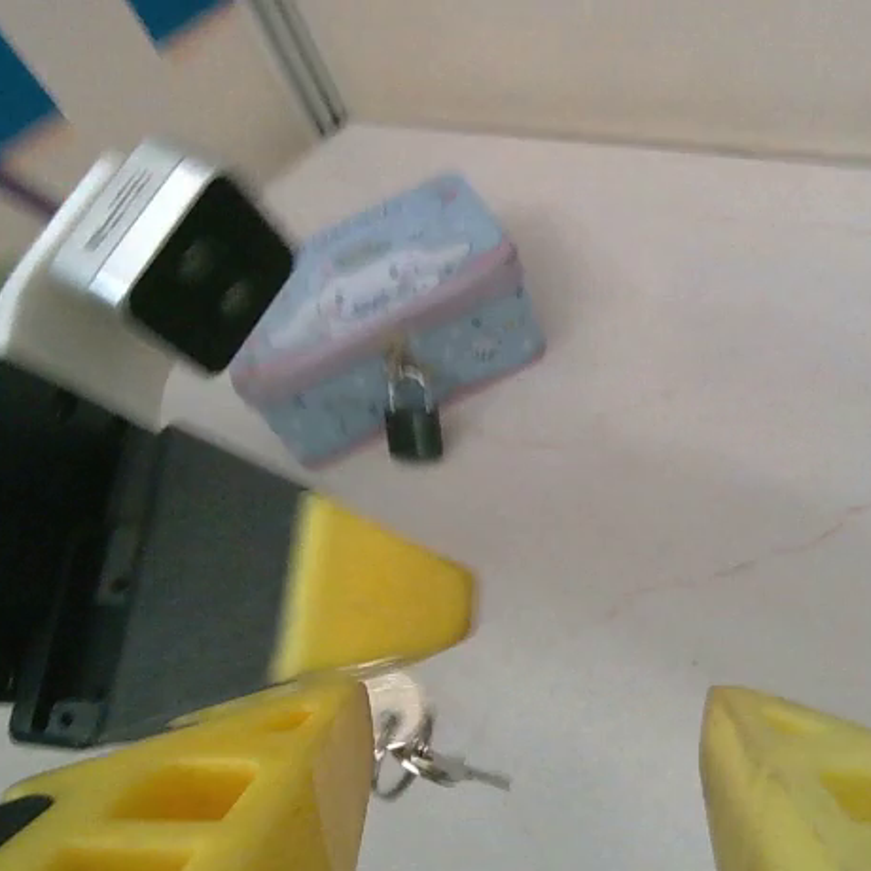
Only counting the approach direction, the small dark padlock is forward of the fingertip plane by 32.1 cm.
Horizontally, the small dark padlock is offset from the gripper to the left.
